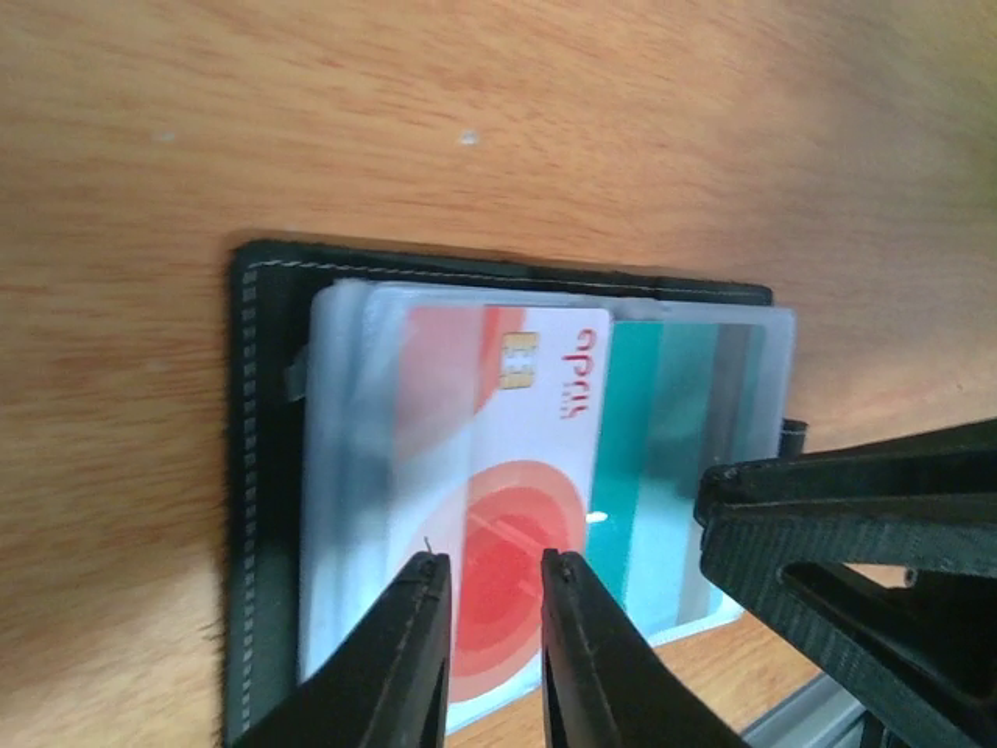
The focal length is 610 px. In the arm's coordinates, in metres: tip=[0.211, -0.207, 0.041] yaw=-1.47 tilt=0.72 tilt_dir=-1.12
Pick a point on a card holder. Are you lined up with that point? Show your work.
Card holder: pixel (274, 276)
Where the gripper would land if it went straight down: (421, 531)
Error right in the picture: about -0.020 m
Error up in the picture: about 0.047 m
Picture right, in the arm's axes = (cos(yaw), sin(yaw)) = (cos(-1.47), sin(-1.47)) = (0.101, -0.995)
Picture up, in the arm's axes = (-sin(yaw), cos(yaw)) = (0.995, 0.101)
Move = error right * picture right + error up * picture up = -0.020 * (0.101, -0.995) + 0.047 * (0.995, 0.101) = (0.045, 0.025) m
Target = tip + move = (0.211, -0.207) + (0.045, 0.025) = (0.256, -0.182) m
Length of the move = sqrt(0.045^2 + 0.025^2) = 0.051 m
Lined up (within 0.02 m)? 0.051 >= 0.02, so no
